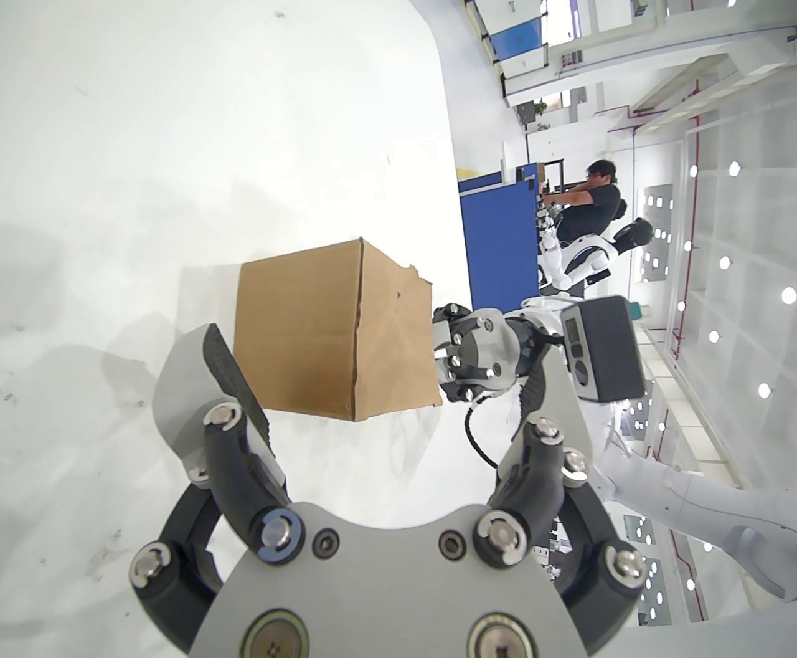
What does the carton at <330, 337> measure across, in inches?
3.1 in

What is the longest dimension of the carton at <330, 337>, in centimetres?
11.2 cm

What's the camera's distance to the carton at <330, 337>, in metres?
0.132 m

